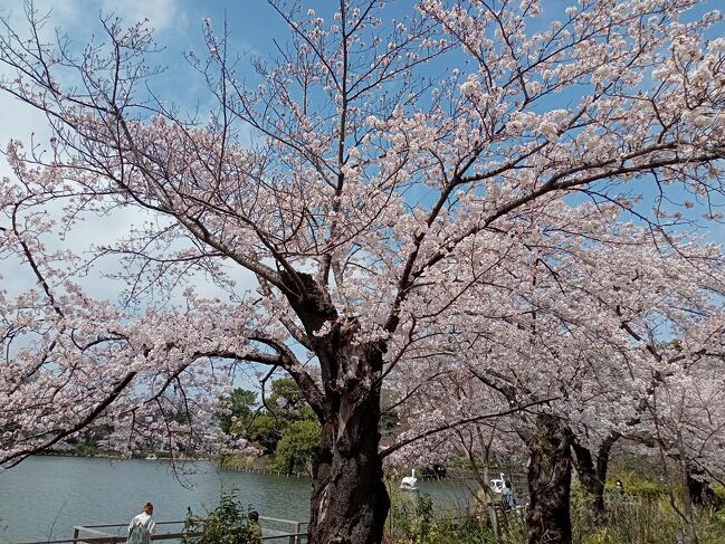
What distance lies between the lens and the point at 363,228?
4184mm

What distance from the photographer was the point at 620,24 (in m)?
4.17

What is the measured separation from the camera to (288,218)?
228 inches

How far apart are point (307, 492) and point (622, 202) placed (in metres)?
22.7

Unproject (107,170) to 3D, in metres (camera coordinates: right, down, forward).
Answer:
(-1.87, -0.75, 4.05)

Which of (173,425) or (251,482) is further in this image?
(251,482)

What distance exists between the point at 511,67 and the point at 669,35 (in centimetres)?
113

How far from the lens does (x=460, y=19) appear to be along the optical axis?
447 cm

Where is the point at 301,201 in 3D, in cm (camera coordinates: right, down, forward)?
(-52, -59, 463)

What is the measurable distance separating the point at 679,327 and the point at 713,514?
133 inches

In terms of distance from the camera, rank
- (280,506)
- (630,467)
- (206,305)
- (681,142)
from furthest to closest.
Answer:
(280,506) → (630,467) → (206,305) → (681,142)

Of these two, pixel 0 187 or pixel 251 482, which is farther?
pixel 251 482

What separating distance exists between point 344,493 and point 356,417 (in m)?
0.54

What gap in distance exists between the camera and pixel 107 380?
496 cm

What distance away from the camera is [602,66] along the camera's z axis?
3705 mm

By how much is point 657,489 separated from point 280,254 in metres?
11.8

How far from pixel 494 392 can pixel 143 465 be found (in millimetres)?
39385

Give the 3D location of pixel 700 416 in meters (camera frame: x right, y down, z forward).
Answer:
(4.47, 1.90, 7.28)

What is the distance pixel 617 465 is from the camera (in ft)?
44.7

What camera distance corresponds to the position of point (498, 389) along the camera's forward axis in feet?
18.5

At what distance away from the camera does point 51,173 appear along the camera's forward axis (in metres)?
4.21

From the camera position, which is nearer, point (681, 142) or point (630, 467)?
point (681, 142)

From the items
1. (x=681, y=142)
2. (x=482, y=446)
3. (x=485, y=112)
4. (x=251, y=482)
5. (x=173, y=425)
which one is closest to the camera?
(x=681, y=142)
